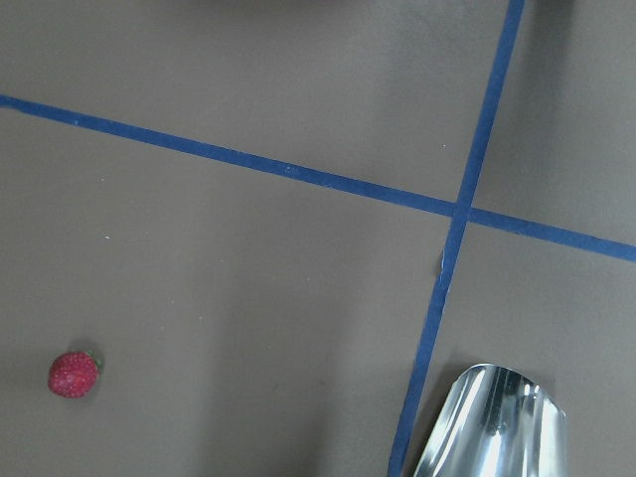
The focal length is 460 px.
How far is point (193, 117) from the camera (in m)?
0.330
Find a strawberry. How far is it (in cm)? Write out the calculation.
Location: (75, 374)
Edges: (75, 351), (75, 397)
Size in the image = 397 - 351 = 46 px
True size: about 3.2 cm
Depth = focal length * true size / size in the image = 460 * 3.2 / 46 = 32.0 cm
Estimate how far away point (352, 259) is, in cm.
31.6
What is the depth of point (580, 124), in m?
0.302
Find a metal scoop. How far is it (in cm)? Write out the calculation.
Location: (492, 422)
Edges: (436, 420), (564, 420)
Size in the image = 564 - 436 = 128 px
True size: about 8.3 cm
Depth = focal length * true size / size in the image = 460 * 8.3 / 128 = 29.8 cm
